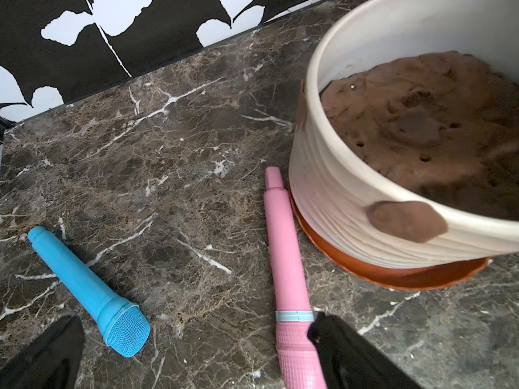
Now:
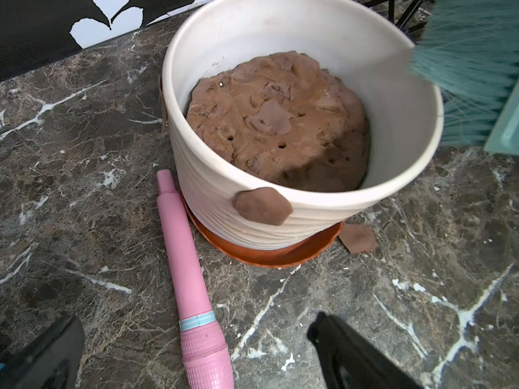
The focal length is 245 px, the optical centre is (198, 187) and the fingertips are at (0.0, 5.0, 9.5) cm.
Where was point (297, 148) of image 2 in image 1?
[445, 164]
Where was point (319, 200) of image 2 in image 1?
[484, 225]
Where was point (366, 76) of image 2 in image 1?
out of view
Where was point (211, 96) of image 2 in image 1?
[341, 99]
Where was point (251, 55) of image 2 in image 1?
[394, 56]
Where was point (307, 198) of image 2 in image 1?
[469, 221]
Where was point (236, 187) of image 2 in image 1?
[379, 196]
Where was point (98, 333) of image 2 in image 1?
[199, 300]
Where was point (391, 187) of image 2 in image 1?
out of view
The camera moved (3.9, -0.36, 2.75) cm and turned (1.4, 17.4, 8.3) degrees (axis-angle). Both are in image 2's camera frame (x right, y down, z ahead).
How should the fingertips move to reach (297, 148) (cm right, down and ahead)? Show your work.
Match in image 1: (445, 164)
Lens distortion: small
Without the rotation = (445, 164) rotated by (-1.4, -17.4, -8.3) degrees = (323, 151)
Disparity in x = 323 - 297 = 26 px
Pixels from centre = 323 - 198 = 125 px
Depth = (focal length · move right - pixels from centre · move ahead) / disparity = (245 · 3.9 - 125 · 2.75) / 26 = (955.5 - 343.75) / 26 = 611.75 / 26 = 23.5 cm
Right of the camera ≈ 9.5 cm
Down from the camera ≈ -3.5 cm
Offset = (right, down, depth) - fingertips = (9.5, -3.5, 23.5) - (0.0, 5.0, 9.5) = (9.5, -8.5, 14.0) cm
Would the fingertips close on that exact spot? no
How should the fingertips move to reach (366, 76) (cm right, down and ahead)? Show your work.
Match in image 1: out of view, so can't triangulate
Depth ≈ 23.2 cm
Right of the camera ≈ 16.0 cm
Down from the camera ≈ -9.9 cm
Offset = (right, down, depth) - fingertips = (16.0, -9.9, 23.2) - (0.0, 5.0, 9.5) = (16.0, -14.9, 13.7) cm
Would the fingertips close on that exact spot? no
